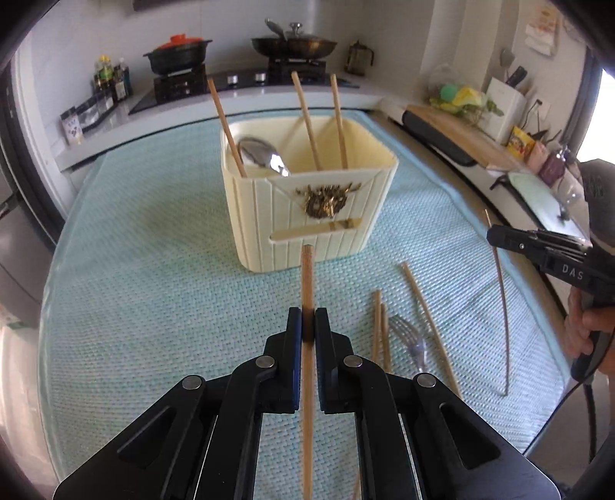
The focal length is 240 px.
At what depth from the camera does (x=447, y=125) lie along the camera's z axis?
0.464 metres

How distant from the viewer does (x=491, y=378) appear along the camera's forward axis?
0.190 metres

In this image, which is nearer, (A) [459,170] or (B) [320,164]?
(B) [320,164]

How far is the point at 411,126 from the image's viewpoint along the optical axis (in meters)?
0.524

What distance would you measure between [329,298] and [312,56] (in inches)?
33.13

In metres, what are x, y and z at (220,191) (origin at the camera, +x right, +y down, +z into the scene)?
(-0.130, -0.096, 0.337)

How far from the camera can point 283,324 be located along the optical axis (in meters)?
0.226

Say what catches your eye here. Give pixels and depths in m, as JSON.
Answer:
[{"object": "spoon", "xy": [265, 158], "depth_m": 0.258}, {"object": "mat", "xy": [154, 308], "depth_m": 0.219}, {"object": "fork", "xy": [411, 342], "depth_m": 0.221}, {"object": "holder", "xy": [308, 200], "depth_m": 0.196}, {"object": "chopstick", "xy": [306, 277], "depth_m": 0.132}]

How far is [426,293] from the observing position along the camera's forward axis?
0.854 ft

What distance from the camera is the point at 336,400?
0.214 feet

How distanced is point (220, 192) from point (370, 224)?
0.227m

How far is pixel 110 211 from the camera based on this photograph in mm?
298

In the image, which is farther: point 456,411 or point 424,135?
point 424,135

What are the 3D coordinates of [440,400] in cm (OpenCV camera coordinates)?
(4.2, 4.6, 5.5)

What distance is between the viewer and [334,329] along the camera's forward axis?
22.6 cm

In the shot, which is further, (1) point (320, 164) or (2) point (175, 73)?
(2) point (175, 73)

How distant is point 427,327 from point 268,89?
675 mm

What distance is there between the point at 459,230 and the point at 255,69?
971 mm
